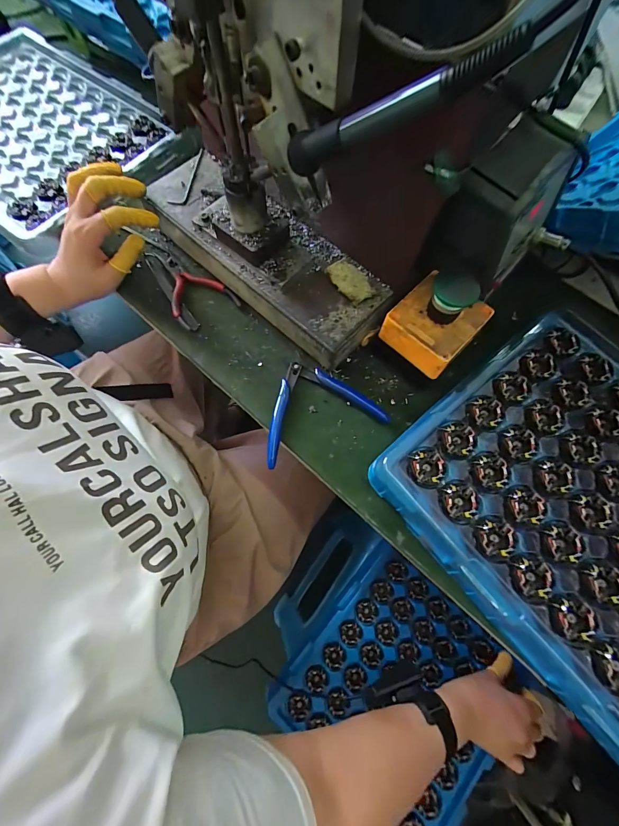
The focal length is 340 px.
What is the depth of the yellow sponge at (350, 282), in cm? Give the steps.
Opposite edges: (335, 261), (366, 300)
Real span across the line of sight ~ 4.8 cm
Apparent span = sqrt((366 - 335)**2 + (300 - 261)**2) = 50 px
Distance from the camera = focal length * real span / apparent span = 340 * 4.8 / 50 = 32.6 cm
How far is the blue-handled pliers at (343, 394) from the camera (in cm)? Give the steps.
Opposite edges: (270, 420), (390, 420)
Real span across the line of sight ~ 12.2 cm
Apparent span = 390 - 270 = 120 px
Distance from the camera = focal length * real span / apparent span = 340 * 12.2 / 120 = 34.6 cm
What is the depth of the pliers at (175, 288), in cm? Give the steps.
Opposite edges: (150, 247), (198, 331)
Real span across the line of sight ~ 11.0 cm
Apparent span = sqrt((198 - 150)**2 + (331 - 247)**2) = 97 px
Distance from the camera = focal length * real span / apparent span = 340 * 11.0 / 97 = 38.6 cm
